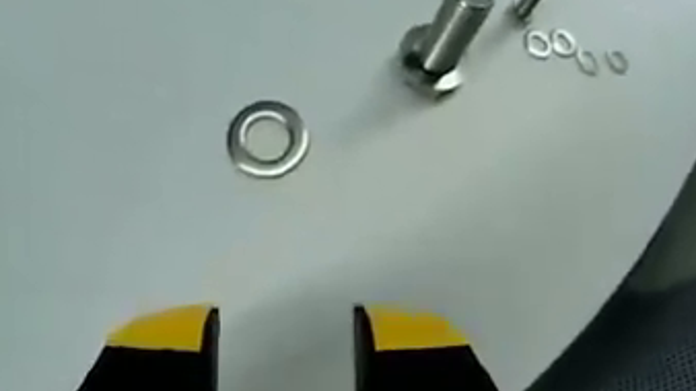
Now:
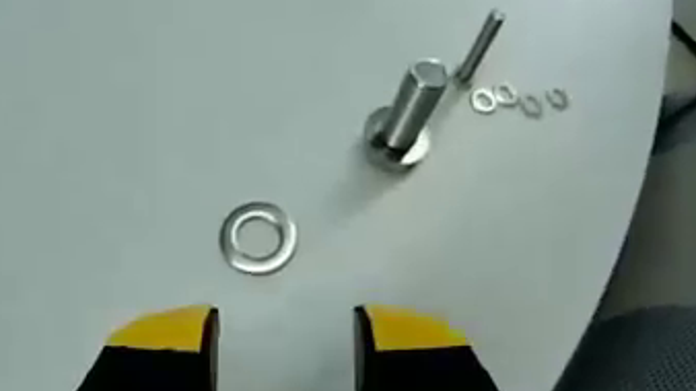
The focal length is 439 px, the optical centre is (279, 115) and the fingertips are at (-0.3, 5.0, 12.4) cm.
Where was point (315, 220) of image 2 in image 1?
[332, 130]
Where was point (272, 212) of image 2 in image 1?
[286, 115]
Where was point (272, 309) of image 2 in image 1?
[275, 216]
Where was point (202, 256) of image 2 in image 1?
[208, 153]
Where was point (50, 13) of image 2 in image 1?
out of view
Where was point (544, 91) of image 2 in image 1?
[604, 51]
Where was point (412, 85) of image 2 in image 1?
[454, 3]
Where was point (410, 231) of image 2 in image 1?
[432, 162]
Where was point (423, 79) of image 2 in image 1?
out of view
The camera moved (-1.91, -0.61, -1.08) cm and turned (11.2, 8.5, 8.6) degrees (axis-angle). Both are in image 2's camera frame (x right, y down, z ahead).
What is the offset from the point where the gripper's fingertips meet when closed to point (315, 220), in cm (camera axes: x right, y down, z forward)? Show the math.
Match in image 1: (332, 130)
Lens distortion: small
With the camera's turn undone = (332, 130) rotated by (-11.2, -8.5, -8.6) degrees = (275, 214)
Parallax in x = 275 - 315 = -40 px
Pixels from centre = 275 - 279 = -4 px
Depth = (focal length × move right - pixels from centre × move ahead) / parallax = (439 × (-1.91) - (-4) × (-1.08)) / (-40) = (-838.49 - 4.32) / (-40) = -842.81 / (-40) = 21.1 cm
Right of the camera = (x - centre x) × depth / focal length = (315 - 279) × 21.1 / 439 = 1.7 cm
Down from the camera = (y - centre y) × depth / focal length = (220 - 115) × 21.1 / 439 = 5.0 cm
Offset = (right, down, depth) - fingertips = (1.7, 5.0, 21.1) - (-0.3, 5.0, 12.4) = (2.0, 0.0, 8.7) cm
Between the fingers? no
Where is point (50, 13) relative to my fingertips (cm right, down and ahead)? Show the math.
Match in image 1: out of view, so can't triangulate
Estimated depth ≈ 28.8 cm
Right of the camera ≈ -17.1 cm
Down from the camera ≈ -7.6 cm
Offset = (right, down, depth) - fingertips = (-17.1, -7.6, 28.8) - (-0.3, 5.0, 12.4) = (-16.8, -12.6, 16.4) cm
Between the fingers? no
